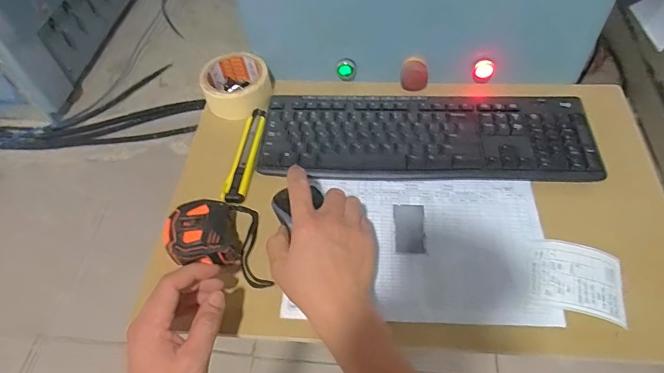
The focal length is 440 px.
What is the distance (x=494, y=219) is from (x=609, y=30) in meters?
2.017

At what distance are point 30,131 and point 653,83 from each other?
2.833 metres

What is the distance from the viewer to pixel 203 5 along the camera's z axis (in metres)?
2.667

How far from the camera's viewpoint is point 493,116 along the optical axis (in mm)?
594

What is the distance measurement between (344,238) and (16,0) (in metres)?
2.091

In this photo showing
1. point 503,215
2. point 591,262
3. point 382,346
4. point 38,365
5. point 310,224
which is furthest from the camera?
point 38,365

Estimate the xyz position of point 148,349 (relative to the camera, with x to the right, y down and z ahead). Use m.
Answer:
(-0.157, 0.140, 0.376)

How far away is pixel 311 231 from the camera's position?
417 mm

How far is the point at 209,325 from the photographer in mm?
394

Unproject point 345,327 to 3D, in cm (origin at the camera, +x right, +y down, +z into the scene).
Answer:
(1.2, 12.2, 38.2)

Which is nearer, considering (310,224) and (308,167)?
(310,224)

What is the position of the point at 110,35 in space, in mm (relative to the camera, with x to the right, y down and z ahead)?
(-1260, -863, 2509)

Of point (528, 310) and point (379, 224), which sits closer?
point (528, 310)

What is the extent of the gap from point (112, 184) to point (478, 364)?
1.652 meters

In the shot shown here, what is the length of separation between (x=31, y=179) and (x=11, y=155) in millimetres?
211

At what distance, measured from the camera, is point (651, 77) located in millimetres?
1871

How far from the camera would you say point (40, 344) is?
154.5cm

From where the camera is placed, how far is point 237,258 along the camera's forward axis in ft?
1.681

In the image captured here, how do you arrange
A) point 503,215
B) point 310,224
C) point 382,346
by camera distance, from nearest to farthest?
1. point 382,346
2. point 310,224
3. point 503,215

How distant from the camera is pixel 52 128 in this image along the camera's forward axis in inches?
84.16

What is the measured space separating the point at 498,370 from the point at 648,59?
146.9 centimetres

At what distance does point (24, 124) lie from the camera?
2.137 meters
